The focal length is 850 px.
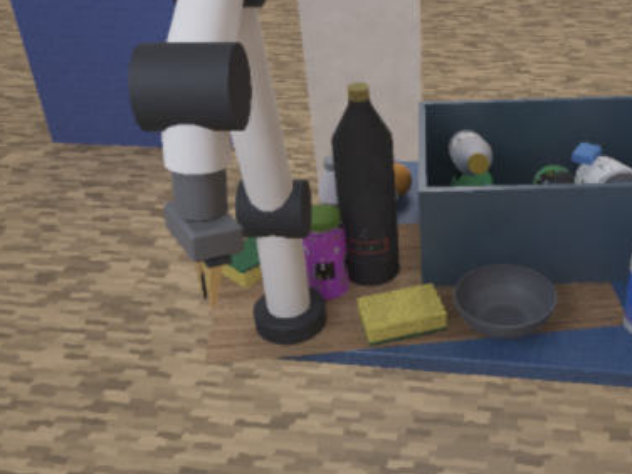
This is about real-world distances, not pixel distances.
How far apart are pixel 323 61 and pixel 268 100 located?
187.1 centimetres

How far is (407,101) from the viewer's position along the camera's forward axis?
2807 millimetres

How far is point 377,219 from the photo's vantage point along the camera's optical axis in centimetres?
123.2

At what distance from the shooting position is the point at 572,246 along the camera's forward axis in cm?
121.2

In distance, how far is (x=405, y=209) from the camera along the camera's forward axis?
4.834ft

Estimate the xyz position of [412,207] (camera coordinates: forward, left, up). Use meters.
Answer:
(1.476, -0.169, 0.052)

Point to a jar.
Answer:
(326, 252)

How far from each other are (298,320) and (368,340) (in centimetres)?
10.2

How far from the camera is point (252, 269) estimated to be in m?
1.321

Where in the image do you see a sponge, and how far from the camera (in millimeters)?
(402, 315), 1181 millimeters

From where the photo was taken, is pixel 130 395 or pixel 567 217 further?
pixel 130 395

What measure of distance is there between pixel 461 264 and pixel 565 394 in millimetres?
1072

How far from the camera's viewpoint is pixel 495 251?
1231 mm

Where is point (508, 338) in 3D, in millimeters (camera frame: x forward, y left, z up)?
(1137, -262, -139)

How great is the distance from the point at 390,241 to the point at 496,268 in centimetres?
16.3

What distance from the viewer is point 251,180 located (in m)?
1.064

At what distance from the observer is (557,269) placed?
4.064ft
